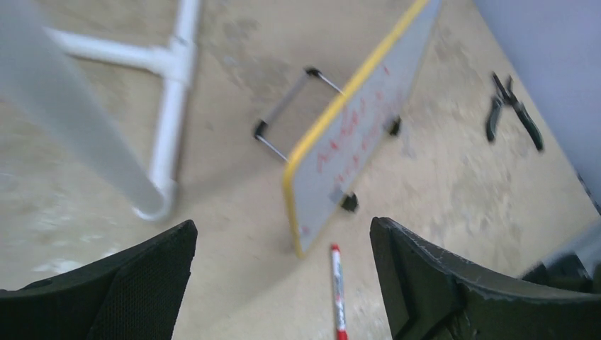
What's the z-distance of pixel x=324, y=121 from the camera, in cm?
19.7 centimeters
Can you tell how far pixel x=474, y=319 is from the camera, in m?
0.061 meters
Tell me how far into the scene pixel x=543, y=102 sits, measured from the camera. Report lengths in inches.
25.5 inches
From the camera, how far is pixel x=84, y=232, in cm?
32.0 centimeters
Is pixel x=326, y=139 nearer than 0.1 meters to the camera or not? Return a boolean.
false
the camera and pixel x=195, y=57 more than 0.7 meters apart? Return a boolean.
false
